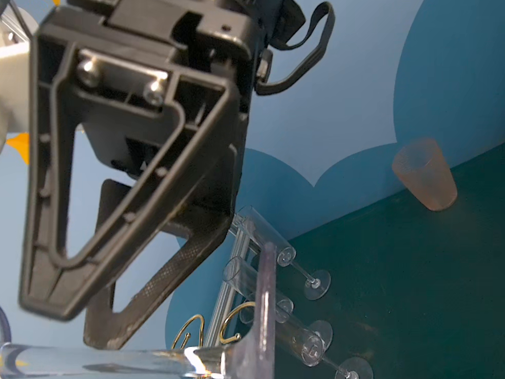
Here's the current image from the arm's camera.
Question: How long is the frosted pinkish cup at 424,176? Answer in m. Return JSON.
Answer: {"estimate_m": 0.131}

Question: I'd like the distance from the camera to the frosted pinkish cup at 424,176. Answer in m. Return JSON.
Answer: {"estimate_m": 0.597}

